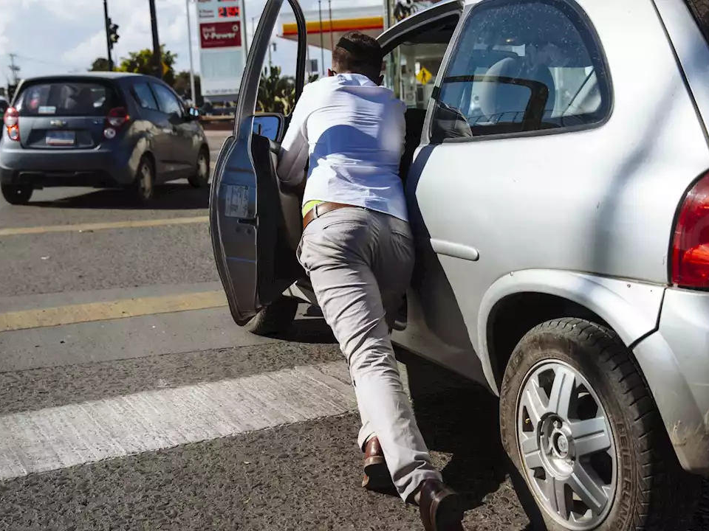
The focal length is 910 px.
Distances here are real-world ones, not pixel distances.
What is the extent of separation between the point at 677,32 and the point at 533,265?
0.74 m

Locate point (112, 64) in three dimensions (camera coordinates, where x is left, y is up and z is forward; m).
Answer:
(10.91, 9.09, 41.89)

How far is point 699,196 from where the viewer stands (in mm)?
2158

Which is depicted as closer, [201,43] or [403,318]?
[403,318]

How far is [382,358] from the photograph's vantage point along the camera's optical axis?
2970 millimetres

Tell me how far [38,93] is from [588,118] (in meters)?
9.93

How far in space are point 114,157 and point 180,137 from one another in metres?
1.71

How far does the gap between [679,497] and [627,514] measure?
0.14 meters

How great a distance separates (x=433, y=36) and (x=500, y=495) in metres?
2.30

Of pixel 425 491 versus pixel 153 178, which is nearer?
pixel 425 491

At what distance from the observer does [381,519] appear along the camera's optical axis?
2919 millimetres

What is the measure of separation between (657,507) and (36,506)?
6.60 ft

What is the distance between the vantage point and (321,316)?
5343 mm

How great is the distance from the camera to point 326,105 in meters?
3.53

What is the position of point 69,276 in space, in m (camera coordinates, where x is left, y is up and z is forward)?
(2.18, -0.08, 7.14)

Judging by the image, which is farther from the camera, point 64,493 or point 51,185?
point 51,185

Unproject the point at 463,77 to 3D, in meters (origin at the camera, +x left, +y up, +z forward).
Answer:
(-0.40, 0.69, 3.34)

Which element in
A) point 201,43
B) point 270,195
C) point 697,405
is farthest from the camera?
point 201,43

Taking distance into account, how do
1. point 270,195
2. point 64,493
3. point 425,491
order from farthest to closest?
point 270,195
point 64,493
point 425,491

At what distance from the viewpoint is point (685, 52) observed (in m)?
2.32

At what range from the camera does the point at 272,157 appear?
3936 millimetres

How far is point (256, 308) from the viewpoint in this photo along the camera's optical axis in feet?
13.3

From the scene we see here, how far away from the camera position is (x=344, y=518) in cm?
293
